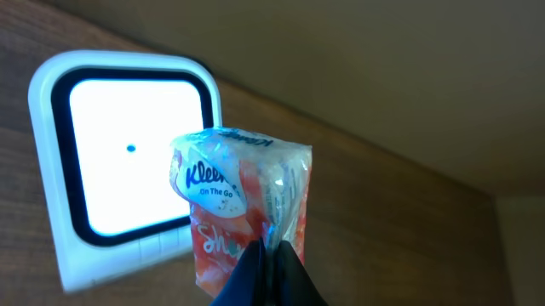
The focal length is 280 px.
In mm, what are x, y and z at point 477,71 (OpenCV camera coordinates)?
(172, -67, 226)

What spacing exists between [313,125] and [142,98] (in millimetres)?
223

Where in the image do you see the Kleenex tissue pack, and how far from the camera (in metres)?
(243, 212), 0.099 metres

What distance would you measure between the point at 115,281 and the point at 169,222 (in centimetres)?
7.7

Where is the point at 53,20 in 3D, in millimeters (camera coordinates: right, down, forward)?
(-160, -97, 201)

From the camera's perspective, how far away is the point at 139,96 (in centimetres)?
13.4

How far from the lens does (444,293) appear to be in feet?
1.291

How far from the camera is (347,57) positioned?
0.227m

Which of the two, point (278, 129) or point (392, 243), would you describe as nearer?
point (278, 129)

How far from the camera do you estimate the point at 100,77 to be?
12.5 cm

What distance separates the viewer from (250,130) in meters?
0.275

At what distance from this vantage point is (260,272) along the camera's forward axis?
0.071m

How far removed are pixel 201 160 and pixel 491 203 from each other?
684 mm

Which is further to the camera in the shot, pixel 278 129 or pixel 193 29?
pixel 278 129

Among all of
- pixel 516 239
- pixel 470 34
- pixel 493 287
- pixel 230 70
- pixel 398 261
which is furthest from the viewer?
pixel 516 239

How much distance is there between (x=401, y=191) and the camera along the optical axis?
1.294 feet

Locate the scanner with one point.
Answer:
(128, 110)

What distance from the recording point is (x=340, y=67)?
240 mm

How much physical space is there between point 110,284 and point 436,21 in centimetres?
28.1
